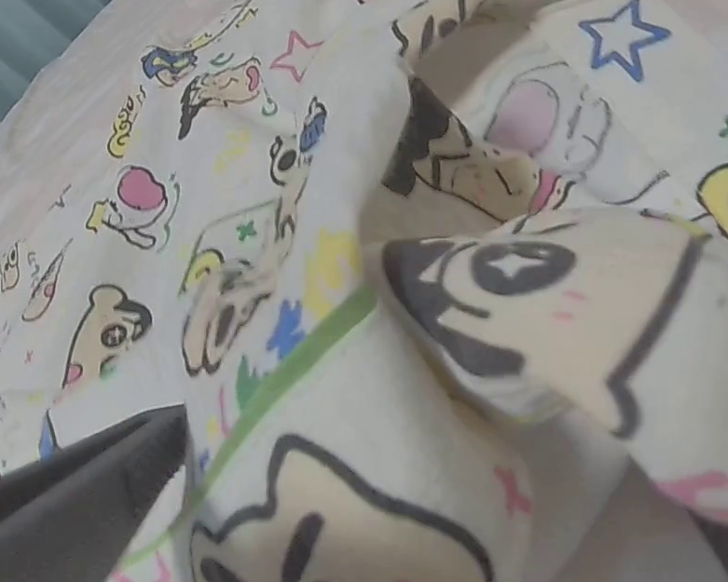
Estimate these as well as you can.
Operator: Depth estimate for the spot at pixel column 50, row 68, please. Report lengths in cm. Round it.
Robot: About 103 cm
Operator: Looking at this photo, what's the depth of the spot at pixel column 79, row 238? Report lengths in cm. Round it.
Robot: About 27 cm
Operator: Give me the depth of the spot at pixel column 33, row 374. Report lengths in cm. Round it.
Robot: About 23 cm
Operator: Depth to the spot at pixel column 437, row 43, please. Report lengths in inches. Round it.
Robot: About 5 in
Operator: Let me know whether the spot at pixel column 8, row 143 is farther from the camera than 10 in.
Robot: Yes
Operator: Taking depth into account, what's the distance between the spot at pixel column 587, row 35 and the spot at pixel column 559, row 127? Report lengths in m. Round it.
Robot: About 0.03 m
